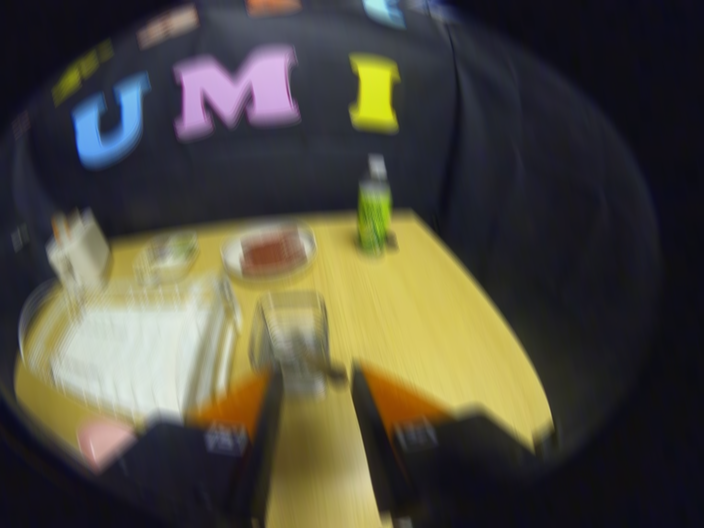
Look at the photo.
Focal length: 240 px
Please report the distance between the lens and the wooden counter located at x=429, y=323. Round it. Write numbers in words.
thirty-five centimetres
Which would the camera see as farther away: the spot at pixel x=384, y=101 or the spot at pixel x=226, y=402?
the spot at pixel x=384, y=101
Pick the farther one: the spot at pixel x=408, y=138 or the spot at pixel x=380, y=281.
the spot at pixel x=408, y=138
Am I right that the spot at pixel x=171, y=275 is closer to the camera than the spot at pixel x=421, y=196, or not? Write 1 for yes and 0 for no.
1
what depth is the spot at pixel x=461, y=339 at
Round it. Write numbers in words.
thirty-three centimetres
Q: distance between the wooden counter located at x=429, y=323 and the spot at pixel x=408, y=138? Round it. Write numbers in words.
sixty-three centimetres
